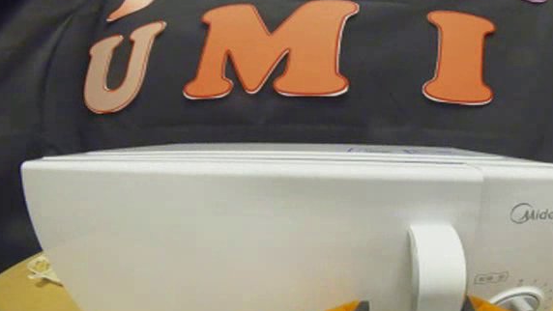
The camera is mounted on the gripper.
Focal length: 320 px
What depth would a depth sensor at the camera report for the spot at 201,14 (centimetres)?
74.2 centimetres
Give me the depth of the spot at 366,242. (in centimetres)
14.0 centimetres
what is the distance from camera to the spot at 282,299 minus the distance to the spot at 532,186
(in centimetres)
3.9 centimetres
